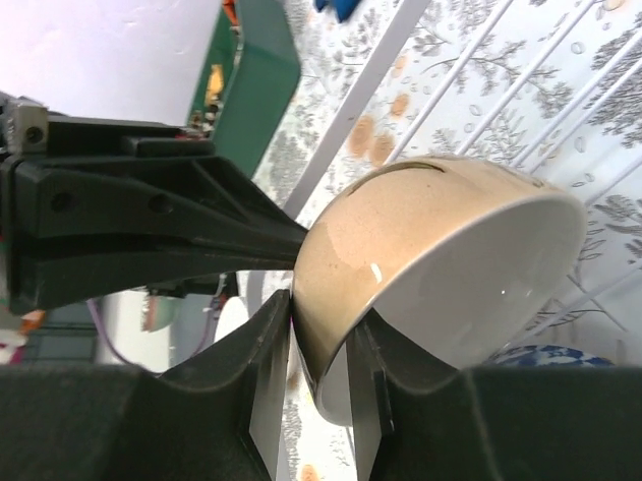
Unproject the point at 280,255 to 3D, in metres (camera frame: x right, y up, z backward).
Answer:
(-0.018, -0.007, -0.181)

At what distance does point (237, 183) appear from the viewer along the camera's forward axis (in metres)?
0.207

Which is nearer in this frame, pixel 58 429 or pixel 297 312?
pixel 58 429

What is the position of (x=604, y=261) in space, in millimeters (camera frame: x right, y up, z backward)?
(126, -10, -176)

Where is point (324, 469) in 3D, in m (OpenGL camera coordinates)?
(0.003, -0.202, -0.347)

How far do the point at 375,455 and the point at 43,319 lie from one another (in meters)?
2.775

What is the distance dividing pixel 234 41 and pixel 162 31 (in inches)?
5.33

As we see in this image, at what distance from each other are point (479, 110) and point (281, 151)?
33.1cm

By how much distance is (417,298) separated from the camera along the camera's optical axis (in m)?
0.180

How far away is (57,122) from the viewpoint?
15.0 cm

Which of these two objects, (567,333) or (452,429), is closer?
(452,429)

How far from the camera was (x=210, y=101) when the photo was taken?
638 millimetres

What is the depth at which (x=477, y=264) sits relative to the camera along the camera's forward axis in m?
0.176

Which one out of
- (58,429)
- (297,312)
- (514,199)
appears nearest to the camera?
(58,429)

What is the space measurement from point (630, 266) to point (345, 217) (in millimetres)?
133

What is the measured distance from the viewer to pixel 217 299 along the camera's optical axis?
2.269 feet

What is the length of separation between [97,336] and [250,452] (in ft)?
8.885

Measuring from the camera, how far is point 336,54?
437 millimetres

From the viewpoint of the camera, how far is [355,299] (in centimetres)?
10.4

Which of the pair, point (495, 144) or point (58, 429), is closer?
point (58, 429)

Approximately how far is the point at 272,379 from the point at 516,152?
19.7 cm

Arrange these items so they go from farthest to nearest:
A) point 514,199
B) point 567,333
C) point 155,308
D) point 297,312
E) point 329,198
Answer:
point 155,308
point 329,198
point 567,333
point 297,312
point 514,199

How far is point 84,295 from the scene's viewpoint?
15.2 centimetres
